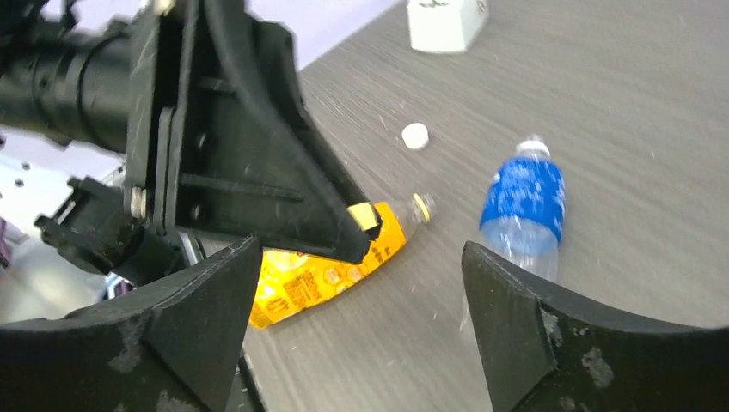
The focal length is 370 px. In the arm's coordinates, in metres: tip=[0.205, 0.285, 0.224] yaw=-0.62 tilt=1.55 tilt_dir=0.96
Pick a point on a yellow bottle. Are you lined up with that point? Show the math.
Yellow bottle: at (302, 279)
Going straight down, the gripper lands at: (363, 255)
Error right in the picture: about -0.119 m
Error up in the picture: about 0.082 m, after correcting for the viewing angle (in raw pixels, the point is below the landing spot)
Picture right, in the arm's axes = (cos(yaw), sin(yaw)) = (cos(-0.62), sin(-0.62)) = (0.814, -0.581)
Picture up, in the arm's axes = (-sin(yaw), cos(yaw)) = (0.581, 0.814)
Move = error right * picture right + error up * picture up = -0.119 * (0.814, -0.581) + 0.082 * (0.581, 0.814) = (-0.049, 0.136) m
New position = tip + move = (0.205, 0.285) + (-0.049, 0.136) = (0.156, 0.421) m
Length of the move = sqrt((-0.049)^2 + 0.136^2) = 0.145 m
Lined up (within 0.02 m)? 0.145 >= 0.02, so no
